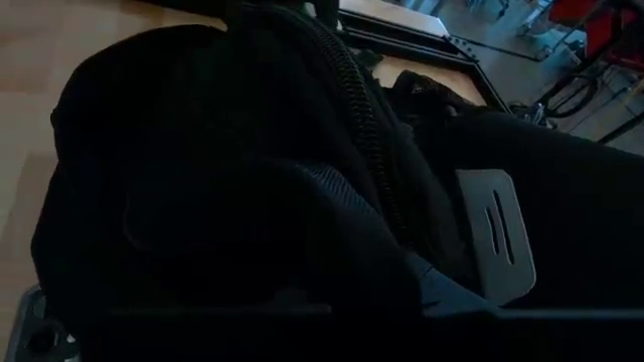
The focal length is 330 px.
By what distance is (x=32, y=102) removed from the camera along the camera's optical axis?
0.879 ft

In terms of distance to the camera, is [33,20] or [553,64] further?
[553,64]

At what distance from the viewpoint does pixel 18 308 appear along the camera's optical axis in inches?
7.66

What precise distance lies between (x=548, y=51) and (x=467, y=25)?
0.965m

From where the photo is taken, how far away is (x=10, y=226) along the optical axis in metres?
0.216

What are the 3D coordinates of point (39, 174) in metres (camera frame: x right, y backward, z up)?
(-0.212, -0.240, 0.005)

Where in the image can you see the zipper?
(364, 136)

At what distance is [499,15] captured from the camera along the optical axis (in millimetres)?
3410

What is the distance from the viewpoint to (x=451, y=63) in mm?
573

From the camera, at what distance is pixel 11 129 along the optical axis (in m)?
0.250

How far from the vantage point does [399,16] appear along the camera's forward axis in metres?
0.615

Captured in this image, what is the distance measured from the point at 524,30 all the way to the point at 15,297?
4.241 metres

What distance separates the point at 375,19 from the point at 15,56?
0.471 metres

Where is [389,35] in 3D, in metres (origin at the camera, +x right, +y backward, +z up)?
(0.110, -0.554, 0.249)

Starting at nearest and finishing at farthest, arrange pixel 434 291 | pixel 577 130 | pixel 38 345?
1. pixel 434 291
2. pixel 38 345
3. pixel 577 130

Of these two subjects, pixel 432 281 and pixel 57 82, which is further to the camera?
pixel 57 82

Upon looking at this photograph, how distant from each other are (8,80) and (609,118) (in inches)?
120.17

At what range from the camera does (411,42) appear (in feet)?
1.877
